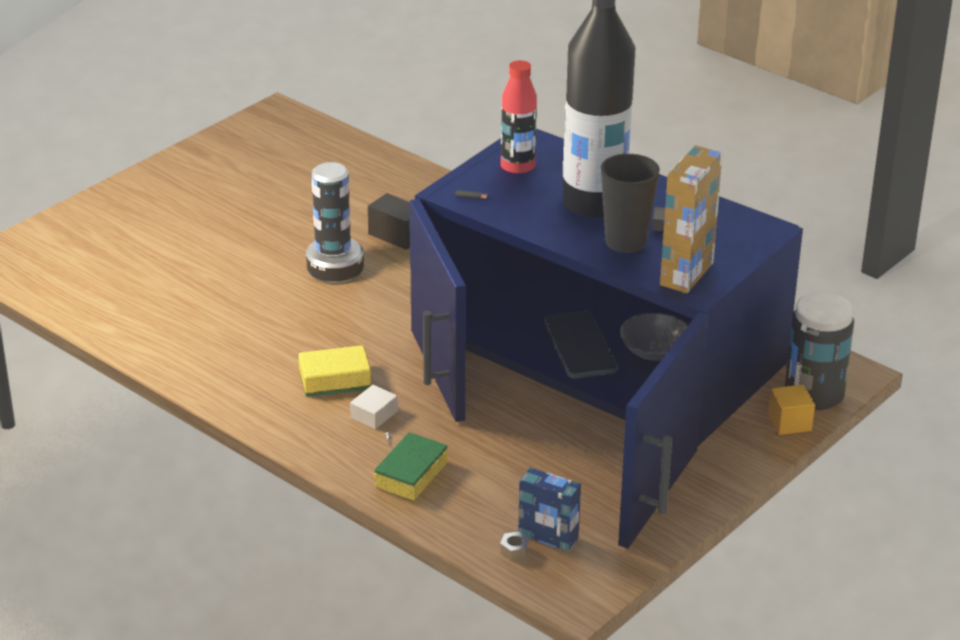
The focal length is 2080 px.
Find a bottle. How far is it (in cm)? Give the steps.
Location: (596, 105)
Edge pixels: (566, 106), (631, 110)
Apparent size = √((631 - 566)² + (110 - 106)²) = 65 px
Actual size ≈ 8.5 cm
Distance = focal length · actual size / apparent size = 2080 · 8.5 / 65 = 272.0 cm
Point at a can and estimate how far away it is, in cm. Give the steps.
Location: (335, 265)
Edge pixels: (306, 263), (363, 260)
Apparent size = √((363 - 306)² + (263 - 260)²) = 57 px
Actual size ≈ 8.3 cm
Distance = focal length · actual size / apparent size = 2080 · 8.3 / 57 = 302.9 cm
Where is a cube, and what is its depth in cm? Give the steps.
Location: (791, 409)
Edge pixels: (768, 412), (814, 406)
Apparent size = √((814 - 768)² + (412 - 406)²) = 46 px
Actual size ≈ 6.4 cm
Distance = focal length · actual size / apparent size = 2080 · 6.4 / 46 = 289.4 cm
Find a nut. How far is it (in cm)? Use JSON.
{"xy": [512, 542], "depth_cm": 258.4}
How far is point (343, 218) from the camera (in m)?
3.03
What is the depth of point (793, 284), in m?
2.82
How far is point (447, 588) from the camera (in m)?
3.68
